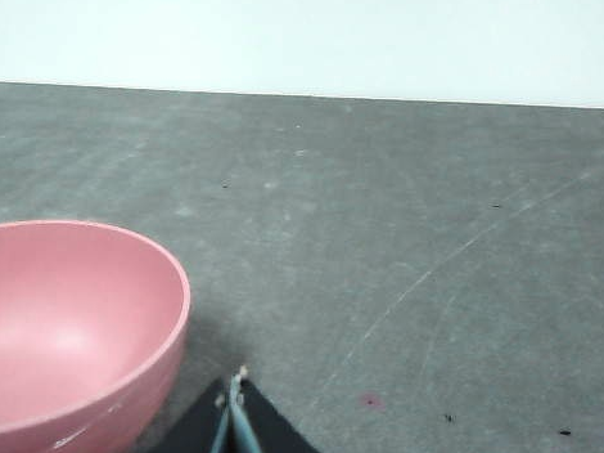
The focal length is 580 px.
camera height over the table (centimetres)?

21.8 cm

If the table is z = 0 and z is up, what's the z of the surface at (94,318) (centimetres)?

2.7 cm

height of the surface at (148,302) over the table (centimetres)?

4.7 cm

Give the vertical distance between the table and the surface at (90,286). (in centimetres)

4.2 cm

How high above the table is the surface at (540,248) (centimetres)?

0.0 cm

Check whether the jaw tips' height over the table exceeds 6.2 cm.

Yes

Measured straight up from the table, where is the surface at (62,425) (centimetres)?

7.1 cm

